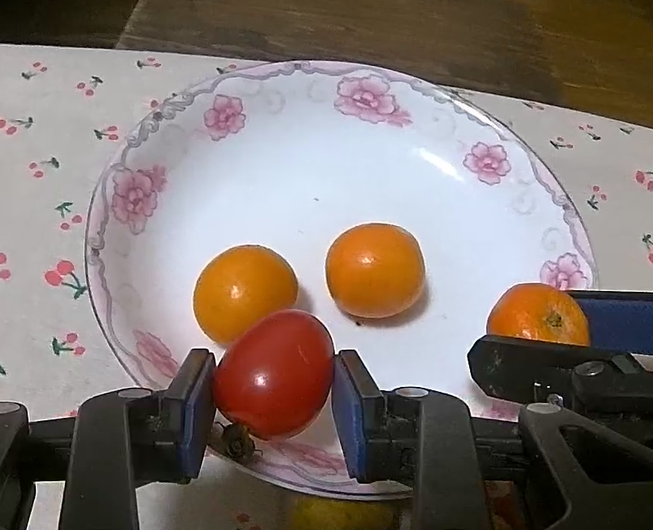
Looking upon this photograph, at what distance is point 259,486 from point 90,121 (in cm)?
18.0

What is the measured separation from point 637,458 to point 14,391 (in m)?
0.187

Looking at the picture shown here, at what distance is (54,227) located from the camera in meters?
0.227

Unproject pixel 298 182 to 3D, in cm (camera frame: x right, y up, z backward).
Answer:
(-1.2, 3.4, -25.1)

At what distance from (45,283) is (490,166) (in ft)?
0.618

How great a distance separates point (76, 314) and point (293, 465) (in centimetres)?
10.1

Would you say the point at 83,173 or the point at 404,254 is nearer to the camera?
the point at 404,254

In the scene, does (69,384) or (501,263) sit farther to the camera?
(501,263)

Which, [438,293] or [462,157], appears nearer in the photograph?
[438,293]

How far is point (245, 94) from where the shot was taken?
0.248 meters

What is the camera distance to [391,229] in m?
0.210

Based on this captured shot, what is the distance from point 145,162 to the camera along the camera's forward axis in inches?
8.60

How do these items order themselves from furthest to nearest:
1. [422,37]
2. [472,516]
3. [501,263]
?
[422,37] > [501,263] > [472,516]

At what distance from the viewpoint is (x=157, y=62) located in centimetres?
28.4

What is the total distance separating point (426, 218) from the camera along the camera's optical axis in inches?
9.90

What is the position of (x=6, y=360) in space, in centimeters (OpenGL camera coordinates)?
(-11.2, -3.5, -19.2)

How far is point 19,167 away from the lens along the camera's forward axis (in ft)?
0.789

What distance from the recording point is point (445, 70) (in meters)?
0.343

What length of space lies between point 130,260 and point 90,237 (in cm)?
1.8

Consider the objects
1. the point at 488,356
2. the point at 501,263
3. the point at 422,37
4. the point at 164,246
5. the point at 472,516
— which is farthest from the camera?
the point at 422,37

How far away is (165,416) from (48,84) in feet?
0.738

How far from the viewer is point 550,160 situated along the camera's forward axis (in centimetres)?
28.3

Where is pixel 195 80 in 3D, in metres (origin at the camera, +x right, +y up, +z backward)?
(-0.063, 0.089, -0.280)
